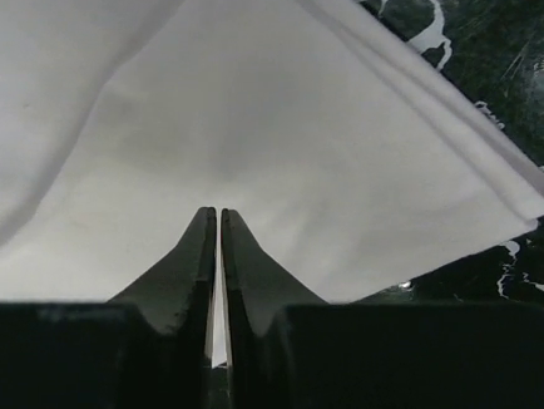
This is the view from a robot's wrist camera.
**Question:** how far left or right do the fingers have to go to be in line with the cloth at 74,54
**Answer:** 3.9 centimetres to the left

